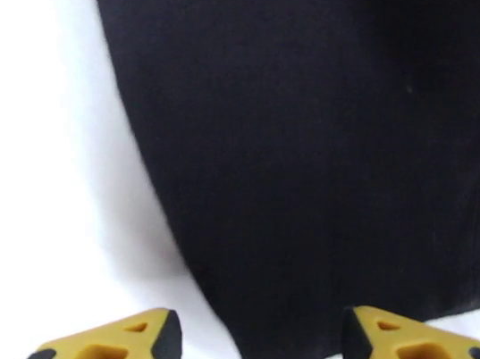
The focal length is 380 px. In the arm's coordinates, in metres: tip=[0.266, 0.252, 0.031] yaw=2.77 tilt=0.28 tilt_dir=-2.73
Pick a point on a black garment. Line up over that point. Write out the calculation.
Black garment: at (371, 60)
Spot straight below the gripper: (260, 284)
Gap right in the picture ≈ 0.032 m
Gap up in the picture ≈ 0.066 m
Picture right, in the arm's axes = (cos(yaw), sin(yaw)) = (cos(2.77), sin(2.77)) = (-0.932, 0.363)
Picture up, in the arm's axes = (-sin(yaw), cos(yaw)) = (-0.363, -0.932)
Move = gap right × picture right + gap up × picture up = 0.032 × (-0.932, 0.363) + 0.066 × (-0.363, -0.932) = (-0.054, -0.050) m
Target = tip + move = (0.266, 0.252) + (-0.054, -0.050) = (0.212, 0.202) m
Length of the move = √((-0.054)² + (-0.050)²) = 0.074 m
Lined up already (within 0.02 m)? 0.074 ≥ 0.02, so no
